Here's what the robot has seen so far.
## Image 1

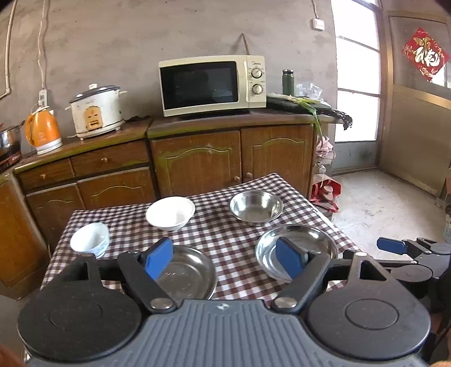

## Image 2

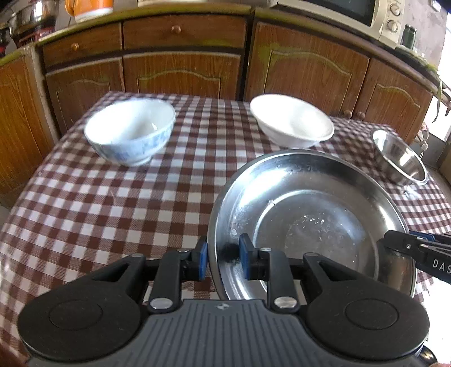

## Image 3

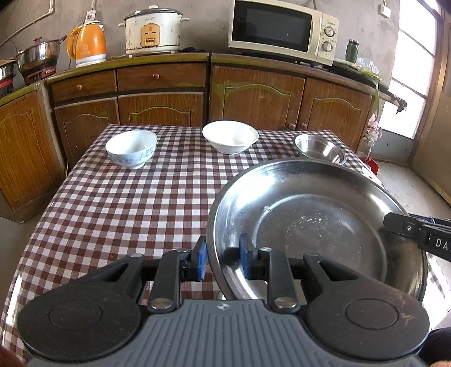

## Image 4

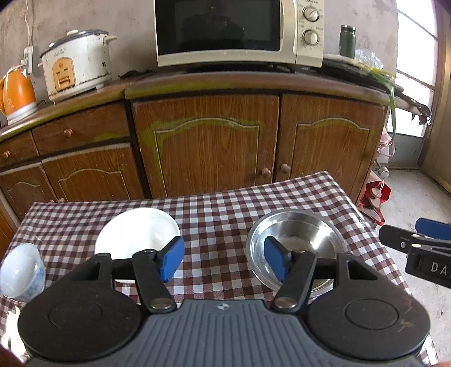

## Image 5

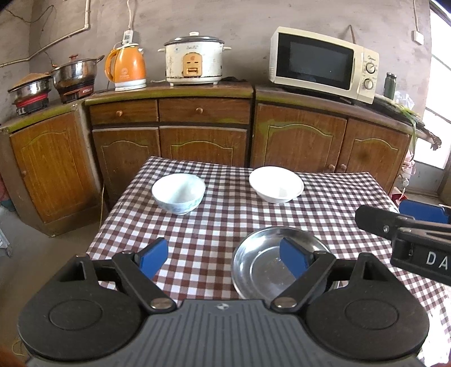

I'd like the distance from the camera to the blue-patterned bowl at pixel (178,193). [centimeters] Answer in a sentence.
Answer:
Measured from the camera, the blue-patterned bowl at pixel (178,193) is 54.1 centimeters away.
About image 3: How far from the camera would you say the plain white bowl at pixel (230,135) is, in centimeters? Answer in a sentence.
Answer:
From the lens, the plain white bowl at pixel (230,135) is about 60.4 centimeters away.
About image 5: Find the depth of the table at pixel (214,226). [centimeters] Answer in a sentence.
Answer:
The camera is separated from the table at pixel (214,226) by 48.7 centimeters.
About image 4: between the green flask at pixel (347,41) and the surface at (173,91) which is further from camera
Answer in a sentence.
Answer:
Comparing how far the green flask at pixel (347,41) and the surface at (173,91) are from the camera, the farther is the green flask at pixel (347,41).
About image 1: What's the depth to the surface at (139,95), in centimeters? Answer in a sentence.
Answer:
The distance between the lens and the surface at (139,95) is 111.6 centimeters.
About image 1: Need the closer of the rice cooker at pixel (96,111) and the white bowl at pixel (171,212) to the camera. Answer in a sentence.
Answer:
Looking at the rice cooker at pixel (96,111) and the white bowl at pixel (171,212), what sits nearer the lens is the white bowl.
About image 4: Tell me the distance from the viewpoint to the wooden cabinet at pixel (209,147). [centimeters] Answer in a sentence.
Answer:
The camera sees the wooden cabinet at pixel (209,147) at a depth of 53.8 centimeters.
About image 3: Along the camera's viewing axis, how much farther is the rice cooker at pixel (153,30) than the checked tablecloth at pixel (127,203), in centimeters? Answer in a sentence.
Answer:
The range offset of the rice cooker at pixel (153,30) beyond the checked tablecloth at pixel (127,203) is 25.9 centimeters.
